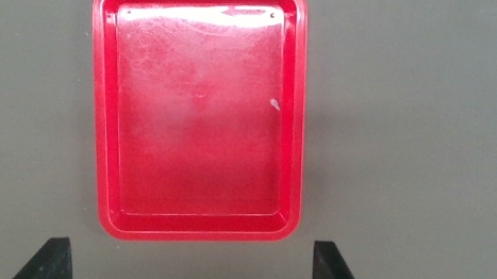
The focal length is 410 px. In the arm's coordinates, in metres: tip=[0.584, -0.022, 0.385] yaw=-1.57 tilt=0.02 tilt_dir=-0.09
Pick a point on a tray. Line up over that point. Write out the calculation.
Tray: pixel (106, 110)
Where the gripper would land: (212, 118)
Gap right in the image: about -0.134 m
Gap up in the image: about 0.015 m
Image right, in the arm's axes = (cos(yaw), sin(yaw)) = (cos(-1.57), sin(-1.57)) = (0.001, -1.000)
Image up, in the arm's axes = (-sin(yaw), cos(yaw)) = (1.000, 0.001)
Move = gap right * image right + gap up * image up = -0.134 * (0.001, -1.000) + 0.015 * (1.000, 0.001) = (0.015, 0.134) m
Target = tip + move = (0.584, -0.022) + (0.015, 0.134) = (0.599, 0.112) m
Distance to move = sqrt(0.015^2 + 0.134^2) = 0.135 m
Lined up before moving (within 0.02 m)? 0.135 >= 0.02, so no
